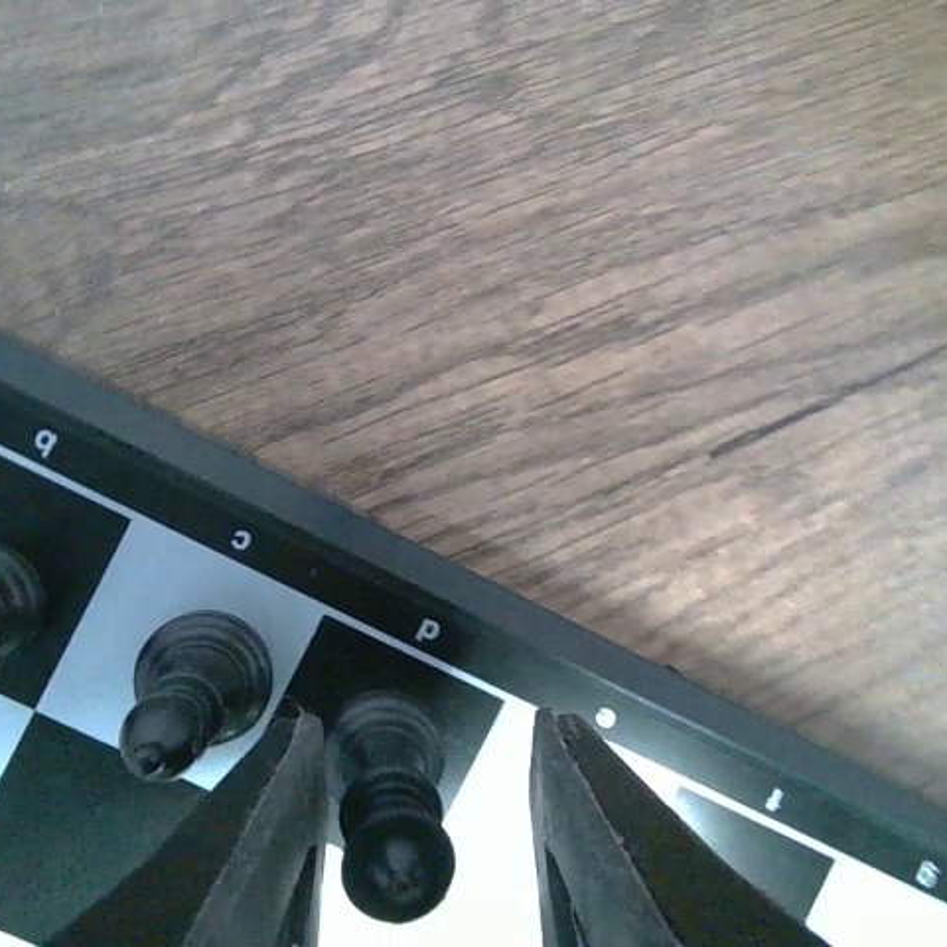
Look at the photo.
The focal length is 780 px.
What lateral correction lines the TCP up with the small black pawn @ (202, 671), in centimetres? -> It's 3 centimetres to the left.
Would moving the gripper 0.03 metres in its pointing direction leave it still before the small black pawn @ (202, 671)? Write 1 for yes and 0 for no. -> 0
